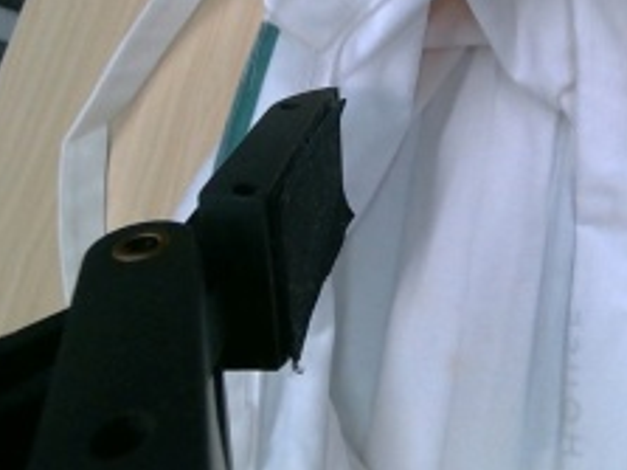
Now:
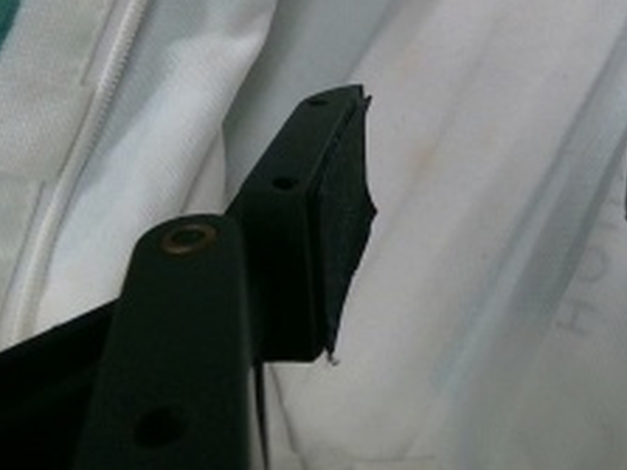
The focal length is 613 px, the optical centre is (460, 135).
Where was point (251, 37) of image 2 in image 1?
[326, 330]
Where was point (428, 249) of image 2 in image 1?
[478, 417]
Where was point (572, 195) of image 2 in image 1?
[552, 356]
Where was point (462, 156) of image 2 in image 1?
[478, 350]
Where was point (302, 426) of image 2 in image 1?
out of view
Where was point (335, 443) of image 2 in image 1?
out of view
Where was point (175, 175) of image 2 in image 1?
[314, 437]
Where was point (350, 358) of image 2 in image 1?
out of view
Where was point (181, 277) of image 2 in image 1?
on the gripper
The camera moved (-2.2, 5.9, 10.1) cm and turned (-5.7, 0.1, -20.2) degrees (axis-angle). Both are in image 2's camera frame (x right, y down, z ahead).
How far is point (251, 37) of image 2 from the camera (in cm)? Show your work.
Same point in image 1: (326, 330)
Lens distortion: small
With the camera's turn undone = (326, 330) rotated by (5.7, -0.1, 20.2) degrees = (280, 209)
Shift in y = 209 − 37 = 172 px
Pixels from centre = 209 − 135 = 74 px
Depth = (focal length × move down − pixels from centre × move ahead) ÷ shift = (613 × 5.9 − 74 × 10.1) ÷ 172 = (3616.7 − 747.4) ÷ 172 = 2869.3 ÷ 172 = 16.7 cm
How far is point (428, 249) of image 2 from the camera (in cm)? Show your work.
Same point in image 1: (478, 417)
Lens distortion: small
With the camera's turn undone = (478, 417) rotated by (5.7, -0.1, 20.2) degrees = (392, 337)
Shift in y = 337 − 249 = 88 px
Pixels from centre = 337 − 135 = 202 px
Depth = (focal length × move down − pixels from centre × move ahead) ÷ shift = (613 × 5.9 − 202 × 10.1) ÷ 88 = (3616.7 − 2040.2) ÷ 88 = 1576.5 ÷ 88 = 17.9 cm
